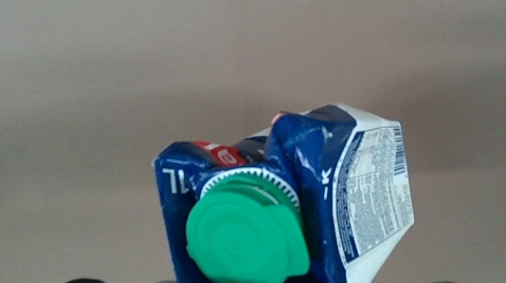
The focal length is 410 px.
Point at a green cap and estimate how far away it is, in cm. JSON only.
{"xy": [247, 243], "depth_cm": 10.0}
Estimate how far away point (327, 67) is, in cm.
41.0
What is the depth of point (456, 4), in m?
0.378
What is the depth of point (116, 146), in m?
0.464
